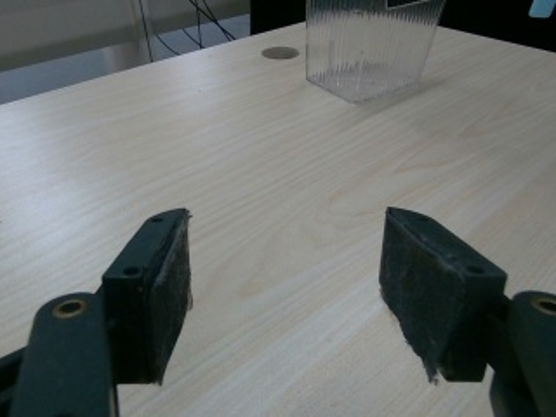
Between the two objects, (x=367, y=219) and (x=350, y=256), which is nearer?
(x=350, y=256)

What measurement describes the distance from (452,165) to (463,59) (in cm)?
24.1

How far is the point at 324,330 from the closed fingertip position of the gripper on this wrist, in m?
0.10

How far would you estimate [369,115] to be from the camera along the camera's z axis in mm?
360

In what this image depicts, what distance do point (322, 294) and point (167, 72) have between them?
1.121 ft

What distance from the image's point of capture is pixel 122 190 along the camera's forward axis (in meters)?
0.27

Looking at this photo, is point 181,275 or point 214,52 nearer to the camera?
point 181,275

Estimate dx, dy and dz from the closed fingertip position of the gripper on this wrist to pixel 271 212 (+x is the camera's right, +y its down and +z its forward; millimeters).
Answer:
(-8, -5, 141)

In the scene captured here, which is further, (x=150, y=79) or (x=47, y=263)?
(x=150, y=79)

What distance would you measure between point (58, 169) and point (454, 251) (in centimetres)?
29.7

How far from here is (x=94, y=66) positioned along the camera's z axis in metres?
2.06

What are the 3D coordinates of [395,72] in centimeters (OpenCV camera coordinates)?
(11.5, -13.5, 37.9)

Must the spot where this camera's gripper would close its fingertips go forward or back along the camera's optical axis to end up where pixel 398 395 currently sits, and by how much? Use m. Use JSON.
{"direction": "forward", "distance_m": 0.054}

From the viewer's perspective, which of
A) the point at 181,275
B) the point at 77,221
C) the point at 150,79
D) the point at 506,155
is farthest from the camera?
the point at 150,79

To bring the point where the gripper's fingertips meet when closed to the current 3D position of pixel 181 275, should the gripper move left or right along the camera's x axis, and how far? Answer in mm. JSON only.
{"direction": "left", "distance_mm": 27}

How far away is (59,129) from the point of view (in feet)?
1.09

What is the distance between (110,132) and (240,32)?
1.72 meters

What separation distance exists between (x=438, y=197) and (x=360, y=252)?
3.27 inches

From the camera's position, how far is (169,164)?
29.5 centimetres

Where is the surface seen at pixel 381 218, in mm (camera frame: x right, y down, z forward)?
(68, 6, 254)

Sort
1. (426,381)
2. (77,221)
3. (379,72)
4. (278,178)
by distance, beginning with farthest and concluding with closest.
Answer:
(379,72) > (278,178) > (77,221) > (426,381)

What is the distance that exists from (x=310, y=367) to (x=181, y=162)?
18.7 cm

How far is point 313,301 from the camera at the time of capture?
204 millimetres

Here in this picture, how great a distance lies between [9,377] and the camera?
0.200 ft

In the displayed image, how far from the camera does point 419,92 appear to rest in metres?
0.40

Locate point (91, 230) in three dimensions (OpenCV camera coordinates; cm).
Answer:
(-12.2, 1.4, 23.9)

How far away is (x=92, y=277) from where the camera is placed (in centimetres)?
21.1
